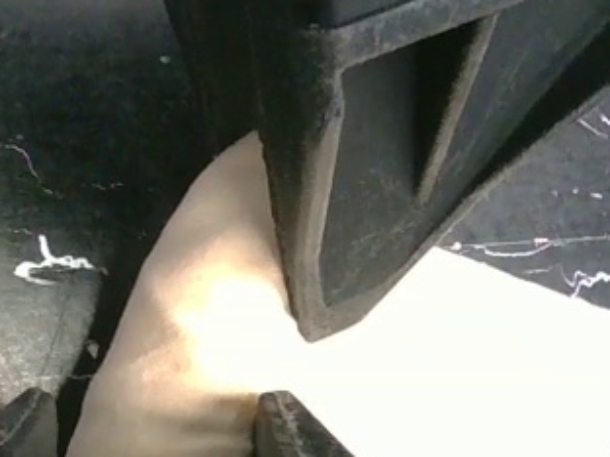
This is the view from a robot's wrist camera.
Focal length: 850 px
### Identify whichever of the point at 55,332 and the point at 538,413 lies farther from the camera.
the point at 538,413

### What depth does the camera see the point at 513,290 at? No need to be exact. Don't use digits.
eight inches

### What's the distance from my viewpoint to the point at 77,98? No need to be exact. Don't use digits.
seven inches

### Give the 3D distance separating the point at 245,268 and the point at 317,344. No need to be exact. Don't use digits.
one inch

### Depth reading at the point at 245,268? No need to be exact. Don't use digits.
six inches

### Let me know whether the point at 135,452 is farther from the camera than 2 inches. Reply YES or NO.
YES

